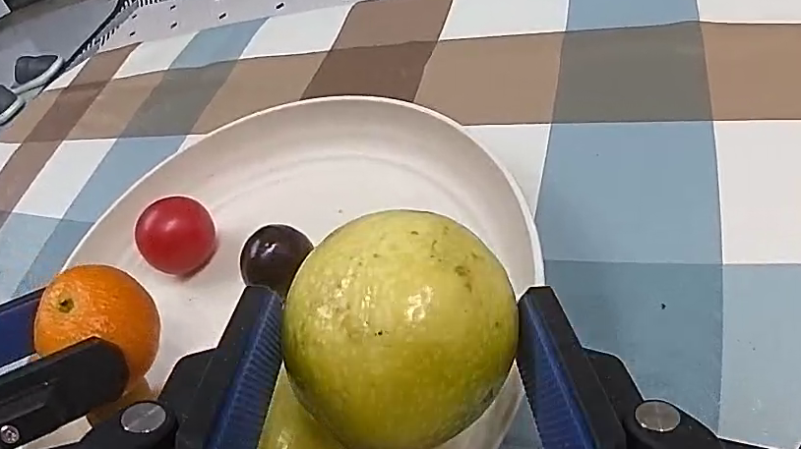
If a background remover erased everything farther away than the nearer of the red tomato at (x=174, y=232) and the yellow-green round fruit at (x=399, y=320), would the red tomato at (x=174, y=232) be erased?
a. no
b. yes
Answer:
b.
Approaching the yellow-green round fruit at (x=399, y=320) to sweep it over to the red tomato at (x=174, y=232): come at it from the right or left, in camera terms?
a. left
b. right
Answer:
b.
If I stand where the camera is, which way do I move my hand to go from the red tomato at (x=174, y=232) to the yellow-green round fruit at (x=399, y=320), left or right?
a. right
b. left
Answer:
a.
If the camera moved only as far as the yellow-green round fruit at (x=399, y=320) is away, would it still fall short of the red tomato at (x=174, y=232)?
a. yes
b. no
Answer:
a.
